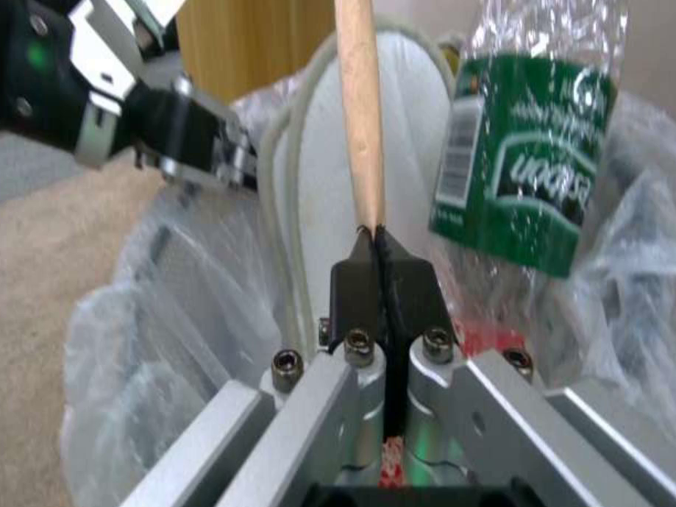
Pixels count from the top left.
How far from the camera would you say pixel <494, 32> is?
a: 0.128 m
b: 0.185 m
a
How far from the camera would you say pixel <40, 63> is?
a: 0.130 m
b: 0.198 m
a
How far from the camera would you say pixel <373, 259> is?
a: 0.243 m
b: 0.125 m
b
How far from the camera would you say pixel <339, 165> is?
a: 0.114 m
b: 0.172 m
b
How far from the camera would you say pixel <668, 34> is?
a: 0.657 m
b: 1.394 m
a
How far from the camera would you say pixel <460, 233> is?
a: 0.093 m
b: 0.133 m
b
